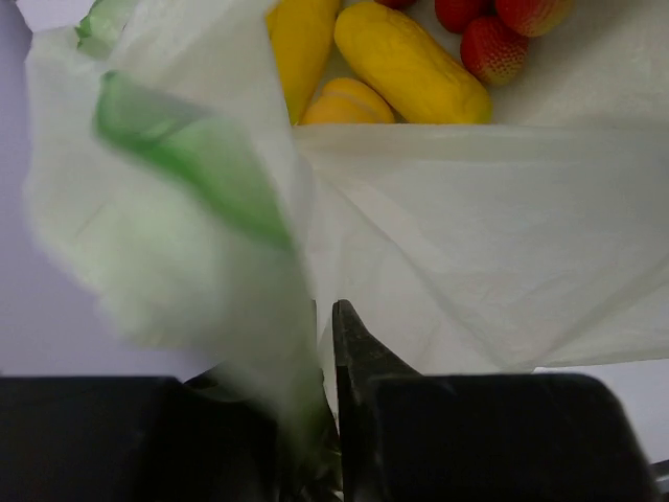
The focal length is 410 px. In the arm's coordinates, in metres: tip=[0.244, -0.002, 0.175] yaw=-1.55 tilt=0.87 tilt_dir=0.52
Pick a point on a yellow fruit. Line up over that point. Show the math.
Yellow fruit: pixel (387, 47)
Going straight down, the gripper lands at: (444, 247)
Error right in the image ≈ -0.021 m
Error up in the image ≈ 0.122 m
Image right, in the arm's axes = (cos(yaw), sin(yaw)) = (cos(-1.55), sin(-1.55)) = (0.021, -1.000)
Image up, in the arm's axes = (-sin(yaw), cos(yaw)) = (1.000, 0.021)
Move = error right × image right + error up × image up = -0.021 × (0.021, -1.000) + 0.122 × (1.000, 0.021) = (0.122, 0.024) m
New position = tip + move = (0.244, -0.002) + (0.122, 0.024) = (0.366, 0.022) m
Length of the move = √(0.122² + 0.024²) = 0.124 m
Lined up already (within 0.02 m)? 0.124 ≥ 0.02, so no
